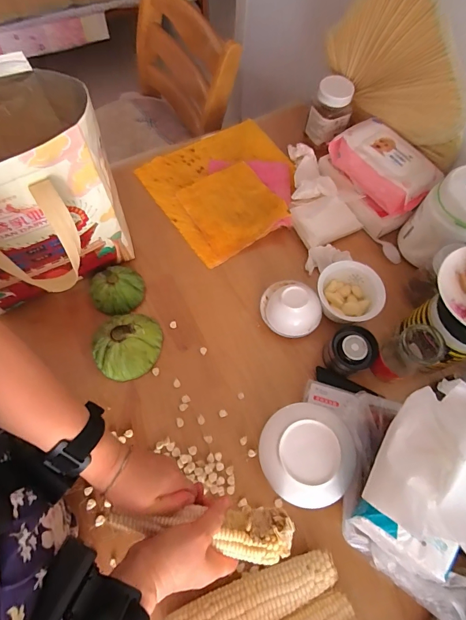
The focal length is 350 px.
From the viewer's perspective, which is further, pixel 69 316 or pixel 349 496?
pixel 69 316

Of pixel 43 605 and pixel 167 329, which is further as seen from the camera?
pixel 167 329

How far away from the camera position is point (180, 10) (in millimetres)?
931

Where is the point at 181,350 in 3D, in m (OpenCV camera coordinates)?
(-0.081, 0.065, 0.549)

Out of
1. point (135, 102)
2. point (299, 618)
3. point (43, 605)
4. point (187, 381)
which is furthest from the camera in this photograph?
point (135, 102)

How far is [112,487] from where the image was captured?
1.134 feet

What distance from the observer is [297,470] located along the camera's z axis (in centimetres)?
41.9

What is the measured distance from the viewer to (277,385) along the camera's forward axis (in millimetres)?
537

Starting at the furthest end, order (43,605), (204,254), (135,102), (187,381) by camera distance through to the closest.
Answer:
1. (135,102)
2. (204,254)
3. (187,381)
4. (43,605)

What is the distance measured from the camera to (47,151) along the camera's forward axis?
0.376 meters

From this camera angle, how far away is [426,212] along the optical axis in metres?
0.551

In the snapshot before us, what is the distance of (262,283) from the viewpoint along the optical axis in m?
0.599

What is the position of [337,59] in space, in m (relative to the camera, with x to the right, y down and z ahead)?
(0.190, -0.455, 0.630)

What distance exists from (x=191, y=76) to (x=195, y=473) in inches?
44.53

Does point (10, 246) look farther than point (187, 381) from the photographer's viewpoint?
No

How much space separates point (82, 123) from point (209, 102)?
1.675 ft

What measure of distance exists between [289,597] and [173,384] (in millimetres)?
296

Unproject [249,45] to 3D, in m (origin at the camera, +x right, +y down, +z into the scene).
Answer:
(0.057, -0.927, 1.220)

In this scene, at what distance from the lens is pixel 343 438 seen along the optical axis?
0.445 metres

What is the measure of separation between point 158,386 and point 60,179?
12.14 inches

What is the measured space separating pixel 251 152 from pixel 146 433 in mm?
579

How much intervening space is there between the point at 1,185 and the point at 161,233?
0.905 feet

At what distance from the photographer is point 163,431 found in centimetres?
49.9
